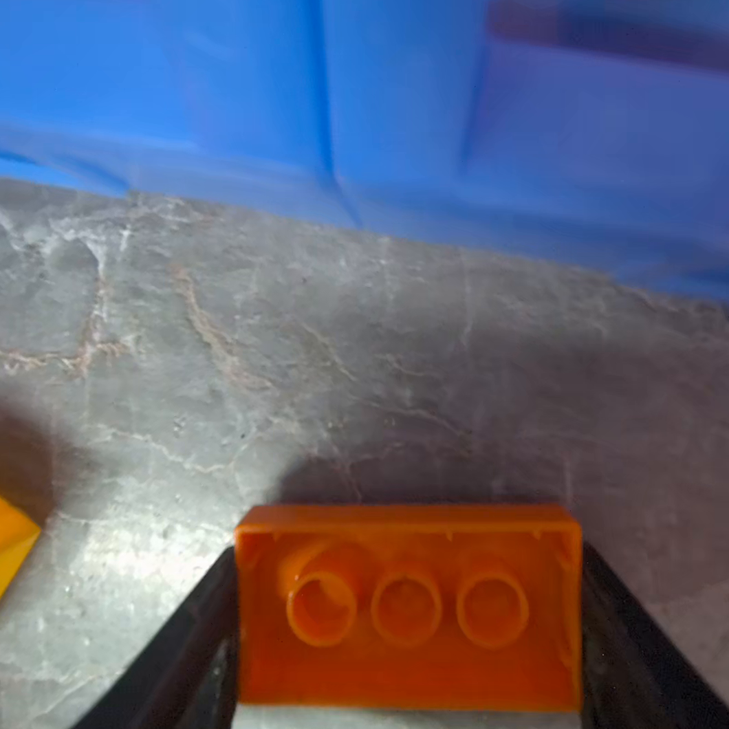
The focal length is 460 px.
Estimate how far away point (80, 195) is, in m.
0.103
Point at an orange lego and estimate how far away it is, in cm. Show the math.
Pixel: (408, 606)
Edges: (239, 608), (579, 608)
Span in pixels = 579 - 239 = 340 px
Physical span ≈ 6.1 cm
Distance = focal length * physical span / span in pixels = 460 * 6.1 / 340 = 8.3 cm
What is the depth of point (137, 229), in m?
0.103
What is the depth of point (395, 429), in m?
0.100
